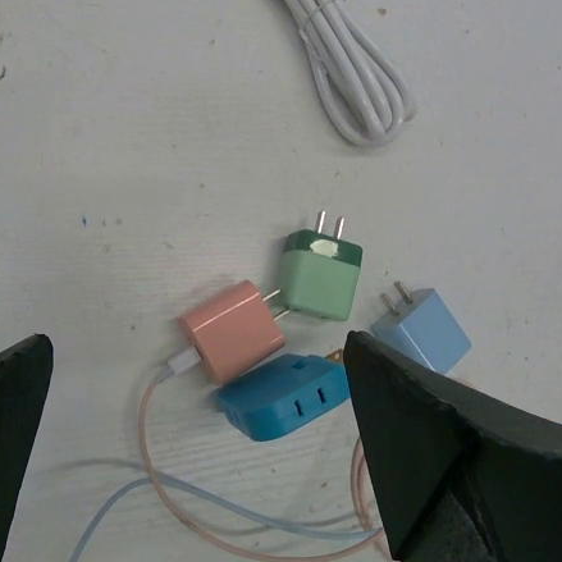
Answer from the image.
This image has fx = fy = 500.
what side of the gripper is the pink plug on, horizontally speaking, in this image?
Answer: Right.
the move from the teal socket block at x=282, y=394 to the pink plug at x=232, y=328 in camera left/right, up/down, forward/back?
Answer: Left 22 mm, up 26 mm and forward 32 mm.
